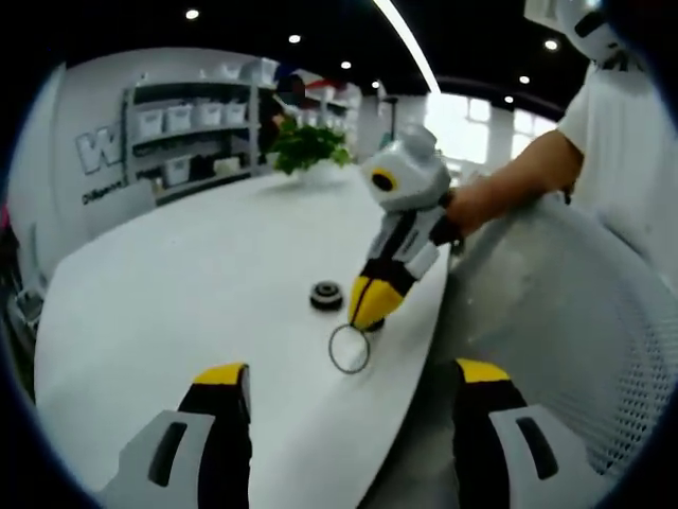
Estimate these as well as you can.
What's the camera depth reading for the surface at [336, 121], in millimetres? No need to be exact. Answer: around 3625 mm
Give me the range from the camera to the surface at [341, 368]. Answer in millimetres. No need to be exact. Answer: around 199 mm
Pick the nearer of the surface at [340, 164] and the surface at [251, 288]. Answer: the surface at [251, 288]
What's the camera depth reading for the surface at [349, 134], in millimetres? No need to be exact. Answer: around 4068 mm
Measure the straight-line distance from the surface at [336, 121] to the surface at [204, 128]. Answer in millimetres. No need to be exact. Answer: around 2705 mm
